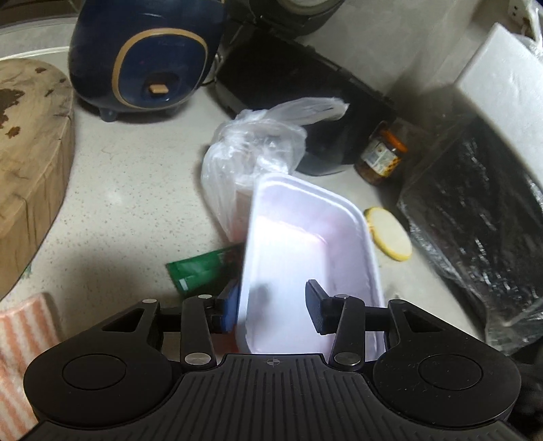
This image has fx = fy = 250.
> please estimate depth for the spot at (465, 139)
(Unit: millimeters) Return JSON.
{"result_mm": 319}
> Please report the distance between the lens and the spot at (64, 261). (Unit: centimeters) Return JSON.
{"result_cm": 15.1}
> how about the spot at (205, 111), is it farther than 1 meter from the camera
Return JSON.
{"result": false}
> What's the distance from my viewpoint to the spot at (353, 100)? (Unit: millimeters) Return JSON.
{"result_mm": 306}
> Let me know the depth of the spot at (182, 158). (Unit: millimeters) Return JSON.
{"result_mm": 295}
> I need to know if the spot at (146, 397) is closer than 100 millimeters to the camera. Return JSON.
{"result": true}
